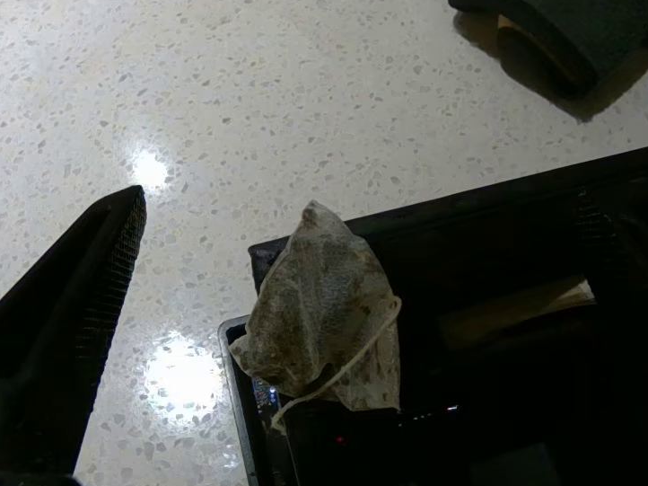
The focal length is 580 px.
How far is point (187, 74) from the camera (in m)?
0.287
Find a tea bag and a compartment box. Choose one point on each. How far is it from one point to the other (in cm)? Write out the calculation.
Tea bag: at (321, 312), depth ~ 12.7 cm
Compartment box: at (547, 199), depth ~ 15.1 cm
Offset across the image ~ 6.6 cm
Depth offset = 15.1 - 12.7 = 2.4 cm
Straight-line distance = sqrt(offset across the image**2 + depth offset**2) = sqrt(6.6**2 + 2.4**2) = 7.0 cm
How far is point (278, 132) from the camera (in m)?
0.269
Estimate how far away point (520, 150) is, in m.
0.260
